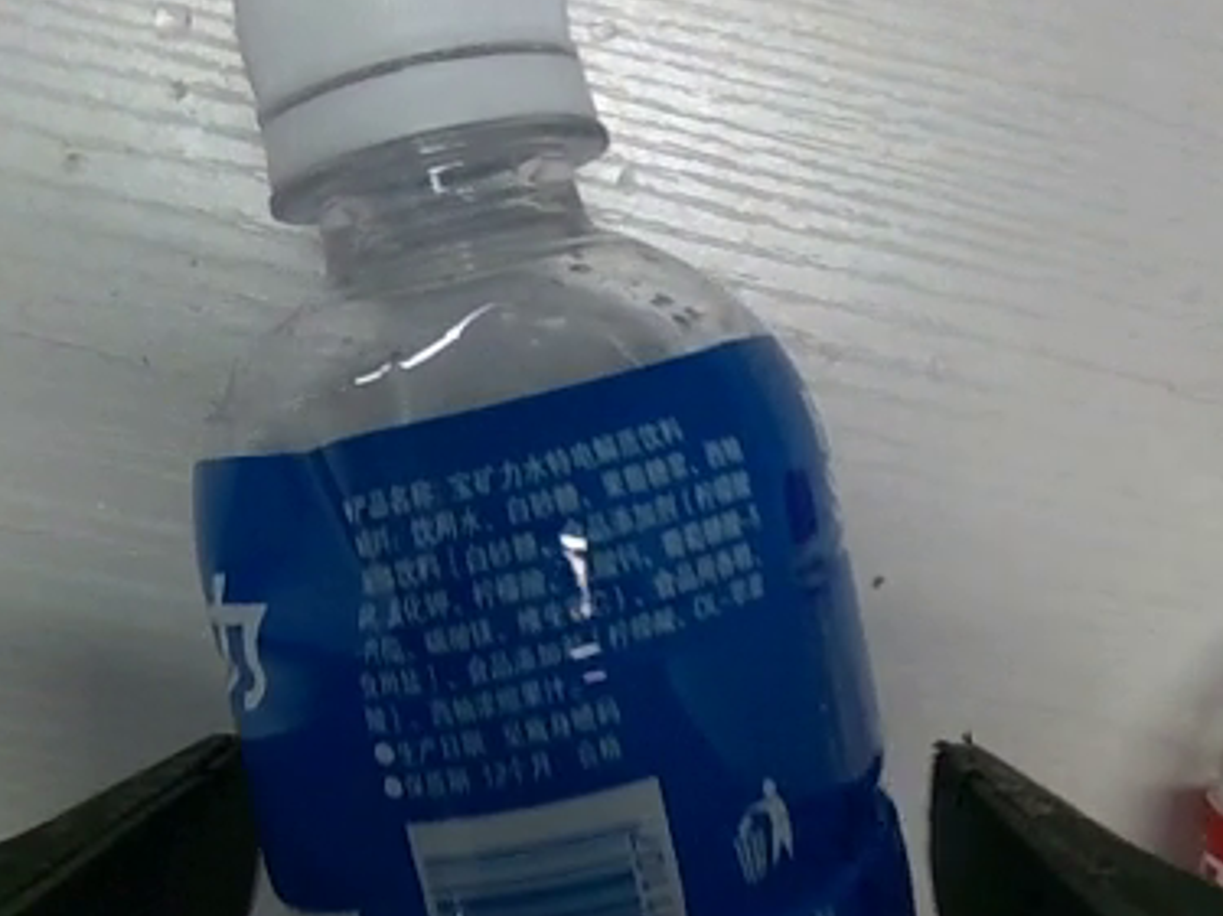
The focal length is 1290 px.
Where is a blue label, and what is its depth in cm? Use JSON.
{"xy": [539, 637], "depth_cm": 9.7}
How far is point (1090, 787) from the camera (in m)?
0.178
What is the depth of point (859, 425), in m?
0.160
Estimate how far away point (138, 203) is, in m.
0.141
